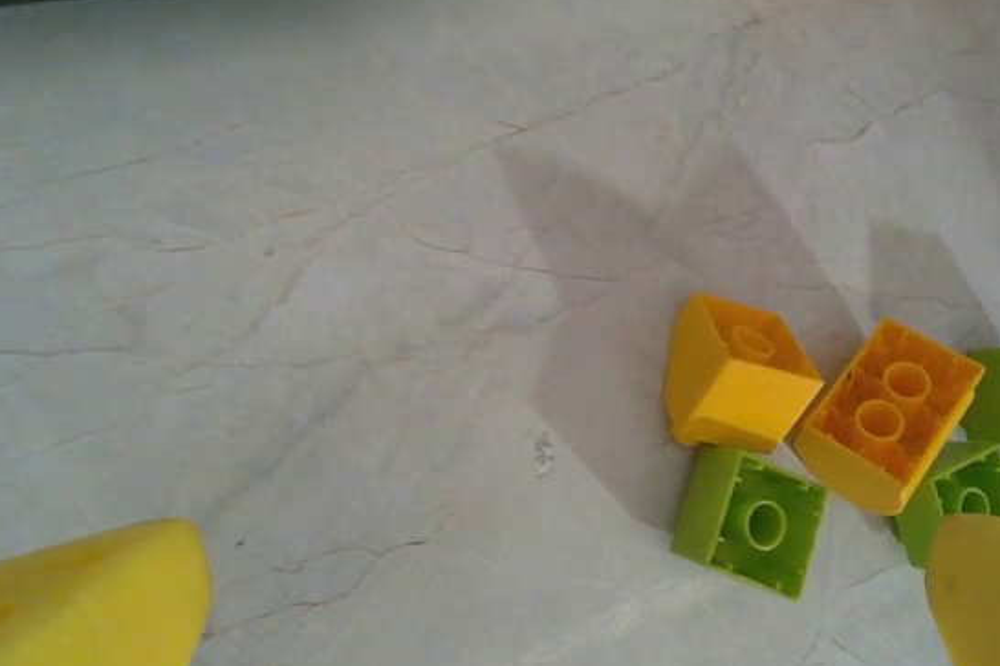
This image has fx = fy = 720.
**Question:** To slide the yellow-orange lego at <740, 377> toward the centre of the photo, which side of it should I push, left or right?
**Answer:** right

**Question:** Which direction of camera yaw, right or left, would bring the yellow-orange lego at <740, 377> closer to the middle of the image?
**Answer:** right

